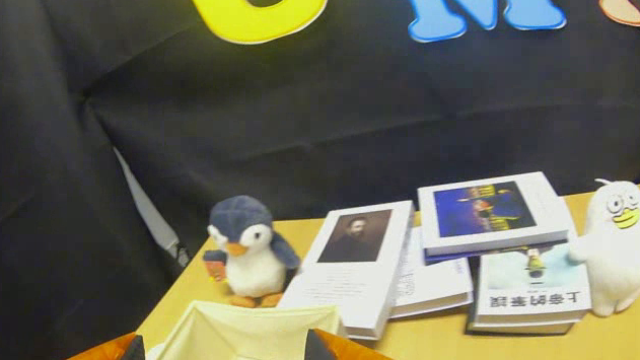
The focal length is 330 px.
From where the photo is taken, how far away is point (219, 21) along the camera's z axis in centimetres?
63.6

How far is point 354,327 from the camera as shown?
37.5 cm

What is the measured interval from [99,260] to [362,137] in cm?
85.7

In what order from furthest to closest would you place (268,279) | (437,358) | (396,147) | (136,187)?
(136,187)
(396,147)
(268,279)
(437,358)

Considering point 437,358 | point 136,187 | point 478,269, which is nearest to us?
point 437,358

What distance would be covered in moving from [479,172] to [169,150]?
31.56 inches

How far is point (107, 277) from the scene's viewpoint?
2.753ft

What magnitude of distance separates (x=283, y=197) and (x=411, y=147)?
0.357 m

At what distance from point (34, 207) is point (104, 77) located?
1.596ft

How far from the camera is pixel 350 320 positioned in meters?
0.387

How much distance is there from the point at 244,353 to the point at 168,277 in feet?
2.550

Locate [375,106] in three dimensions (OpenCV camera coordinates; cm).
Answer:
(12.4, -17.4, 68.6)

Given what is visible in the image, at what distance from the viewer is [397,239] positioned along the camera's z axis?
1.648ft

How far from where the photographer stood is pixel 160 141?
2.804 feet

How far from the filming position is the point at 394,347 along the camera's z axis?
0.412m

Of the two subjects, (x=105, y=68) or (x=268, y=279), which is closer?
(x=268, y=279)

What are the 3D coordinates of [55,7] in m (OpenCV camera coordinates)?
(-0.747, -0.665, 0.658)

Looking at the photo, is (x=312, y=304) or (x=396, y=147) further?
(x=396, y=147)

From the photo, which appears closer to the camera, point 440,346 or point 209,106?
point 440,346

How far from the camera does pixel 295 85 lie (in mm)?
698

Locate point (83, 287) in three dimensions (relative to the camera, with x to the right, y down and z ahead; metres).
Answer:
(-0.689, 0.371, 0.762)

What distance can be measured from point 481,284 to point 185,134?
2.563ft

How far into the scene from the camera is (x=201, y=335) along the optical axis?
0.360 meters
